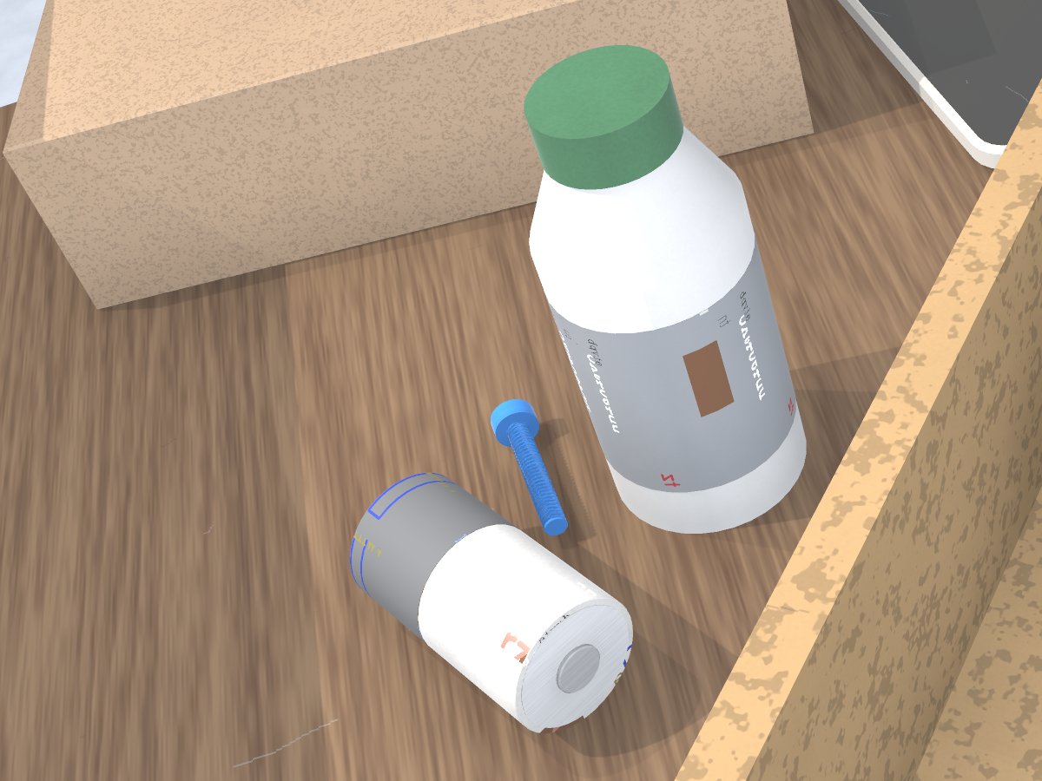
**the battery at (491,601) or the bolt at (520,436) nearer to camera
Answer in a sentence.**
Weighing the battery at (491,601) against the bolt at (520,436) for camera distance, the nearer is the battery.

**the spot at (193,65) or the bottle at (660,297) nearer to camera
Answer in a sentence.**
Weighing the spot at (193,65) against the bottle at (660,297) for camera distance, the nearer is the bottle at (660,297).

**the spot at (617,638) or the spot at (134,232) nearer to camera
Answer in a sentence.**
Weighing the spot at (617,638) against the spot at (134,232) for camera distance, the nearer is the spot at (617,638).

